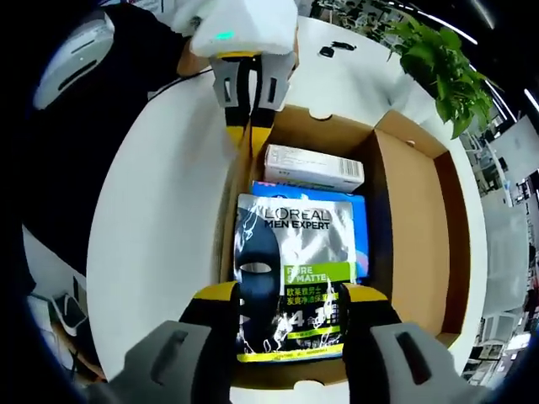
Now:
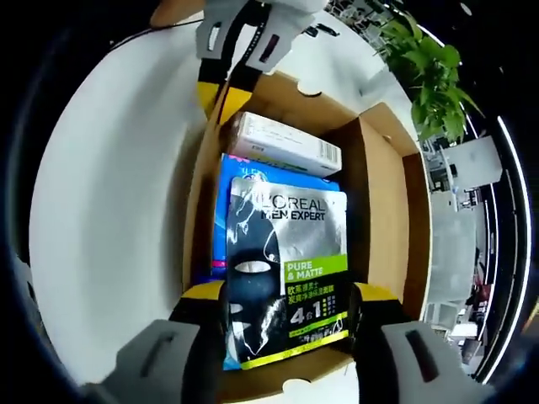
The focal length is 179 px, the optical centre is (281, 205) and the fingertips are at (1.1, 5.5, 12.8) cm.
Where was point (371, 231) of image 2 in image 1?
[393, 237]
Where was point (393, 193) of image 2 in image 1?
[423, 197]
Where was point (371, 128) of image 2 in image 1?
[391, 137]
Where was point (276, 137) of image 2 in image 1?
[296, 162]
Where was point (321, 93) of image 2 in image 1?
[332, 115]
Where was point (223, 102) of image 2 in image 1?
[250, 140]
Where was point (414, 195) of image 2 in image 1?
[449, 197]
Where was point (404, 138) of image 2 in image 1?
[428, 139]
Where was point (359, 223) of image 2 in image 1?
[382, 230]
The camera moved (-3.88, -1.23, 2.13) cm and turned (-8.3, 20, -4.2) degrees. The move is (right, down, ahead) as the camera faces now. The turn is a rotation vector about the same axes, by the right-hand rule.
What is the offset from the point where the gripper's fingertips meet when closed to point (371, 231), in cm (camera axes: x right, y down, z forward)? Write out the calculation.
In image 1: (393, 237)
Lens distortion: too large to triangulate
Depth by eye: about 16.5 cm
Right of the camera: about 9.3 cm
Down from the camera: about 2.6 cm
From the fingertips = (right, down, depth) - fingertips = (9.3, 2.6, 16.5) - (1.1, 5.5, 12.8) = (8.2, -2.9, 3.7) cm
Is that point where the fingertips would close? no
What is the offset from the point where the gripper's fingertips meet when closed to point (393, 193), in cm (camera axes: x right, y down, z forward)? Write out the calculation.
In image 1: (423, 197)
Lens distortion: too large to triangulate
Depth by eye: about 21.6 cm
Right of the camera: about 15.9 cm
Down from the camera: about -1.7 cm
From the fingertips = (right, down, depth) - fingertips = (15.9, -1.7, 21.6) - (1.1, 5.5, 12.8) = (14.8, -7.2, 8.8) cm
Is that point where the fingertips would close? no
